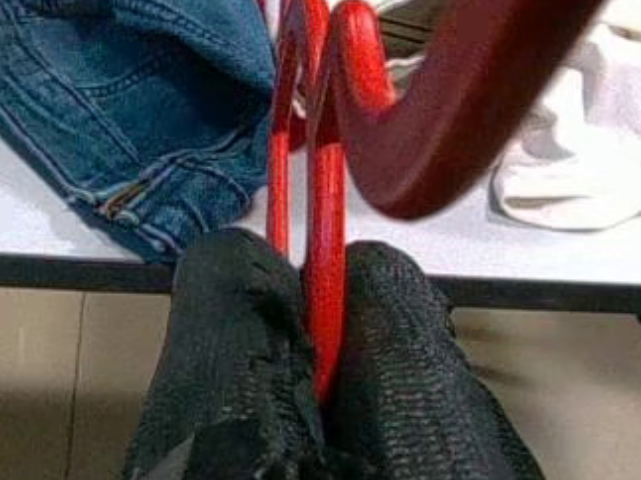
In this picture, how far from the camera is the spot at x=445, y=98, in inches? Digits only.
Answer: 2.0
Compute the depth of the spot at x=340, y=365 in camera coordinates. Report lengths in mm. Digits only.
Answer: 73
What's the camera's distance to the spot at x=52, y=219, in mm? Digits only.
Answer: 283
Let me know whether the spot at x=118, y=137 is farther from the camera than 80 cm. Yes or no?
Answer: No
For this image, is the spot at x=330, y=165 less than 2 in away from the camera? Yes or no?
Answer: No
